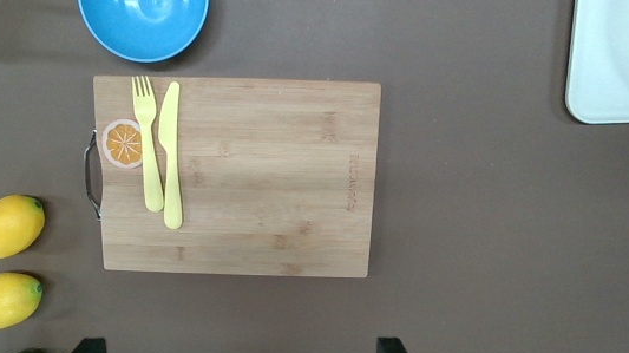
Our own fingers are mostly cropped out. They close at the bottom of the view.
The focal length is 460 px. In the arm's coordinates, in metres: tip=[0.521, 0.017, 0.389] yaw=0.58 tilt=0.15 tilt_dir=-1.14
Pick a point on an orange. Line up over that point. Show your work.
Orange: pixel (122, 139)
Where the gripper would land: (270, 151)
Offset right in the image ≈ -0.171 m
Offset up in the image ≈ 0.016 m
Image right, in the arm's axes = (cos(yaw), sin(yaw)) = (cos(0.58), sin(0.58)) = (0.836, 0.548)
Image up, in the arm's axes = (-sin(yaw), cos(yaw)) = (-0.548, 0.836)
Move = offset right × image right + offset up × image up = -0.171 × (0.836, 0.548) + 0.016 × (-0.548, 0.836) = (-0.152, -0.080) m
New position = tip + move = (0.521, 0.017) + (-0.152, -0.080) = (0.369, -0.063) m
Length of the move = √((-0.152)² + (-0.080)²) = 0.172 m
Already lined up (within 0.02 m)? 0.172 ≥ 0.02, so no
